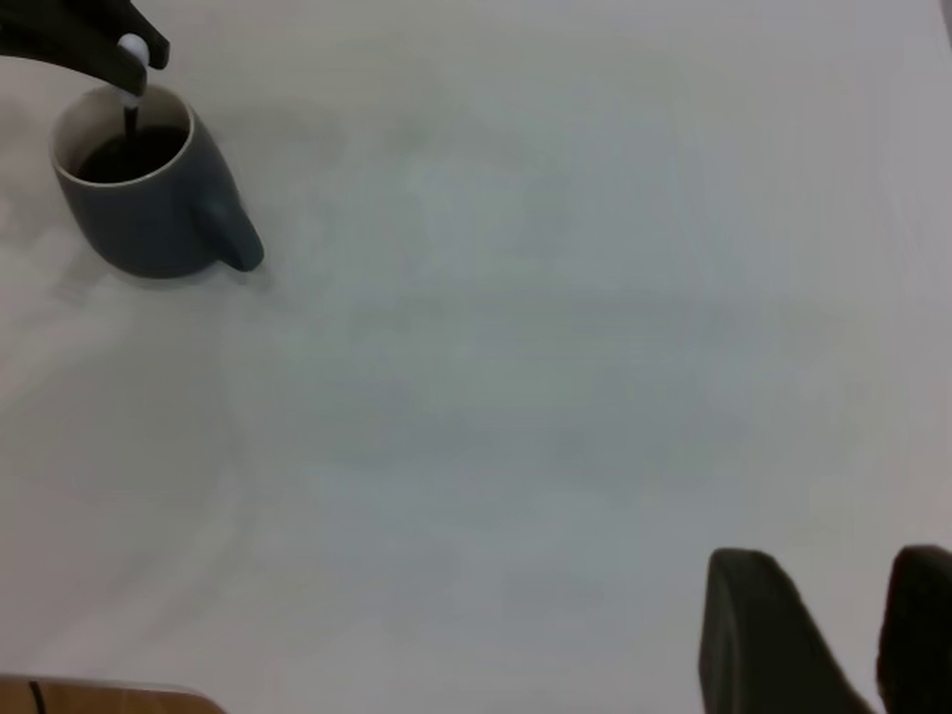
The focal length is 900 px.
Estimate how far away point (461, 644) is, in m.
0.519
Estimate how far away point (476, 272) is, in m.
0.643
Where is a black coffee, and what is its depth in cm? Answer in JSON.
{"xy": [124, 159], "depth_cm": 60.0}
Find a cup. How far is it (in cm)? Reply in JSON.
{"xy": [170, 222], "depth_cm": 57.1}
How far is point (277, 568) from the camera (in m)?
0.538
